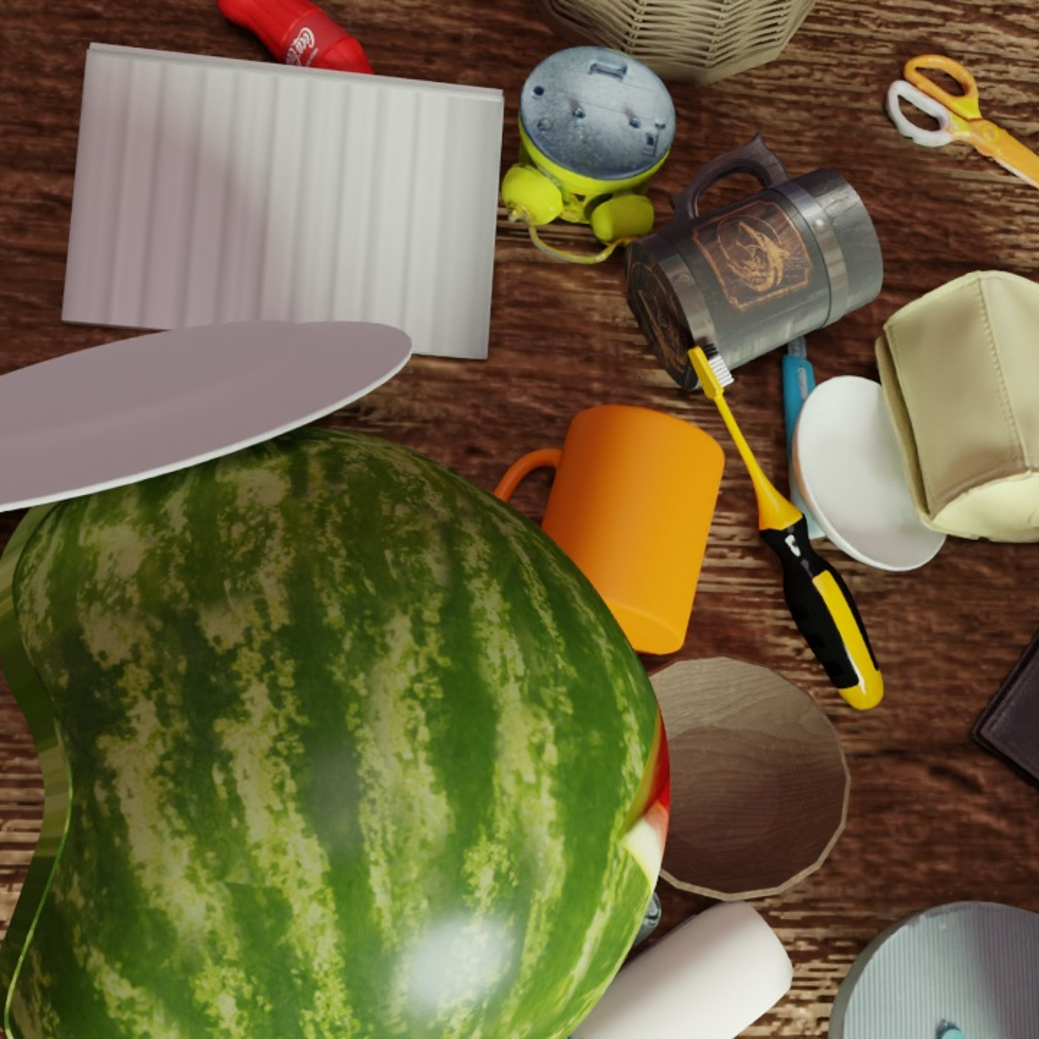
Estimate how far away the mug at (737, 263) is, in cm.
68.0
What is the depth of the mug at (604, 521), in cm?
63.3
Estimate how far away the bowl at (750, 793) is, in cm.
61.5
